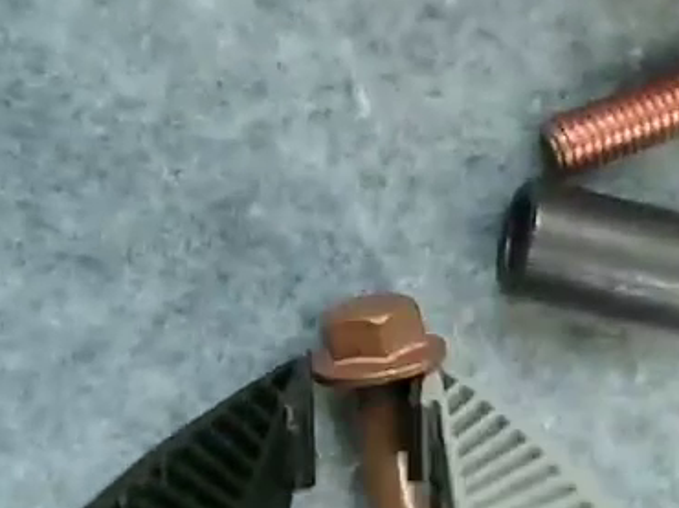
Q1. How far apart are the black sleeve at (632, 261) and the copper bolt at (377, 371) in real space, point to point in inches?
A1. About 1.5 inches

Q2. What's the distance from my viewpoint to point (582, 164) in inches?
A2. About 4.7 inches

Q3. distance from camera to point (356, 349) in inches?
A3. About 4.4 inches

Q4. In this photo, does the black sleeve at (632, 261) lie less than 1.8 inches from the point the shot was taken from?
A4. No

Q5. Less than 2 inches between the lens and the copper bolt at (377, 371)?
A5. No

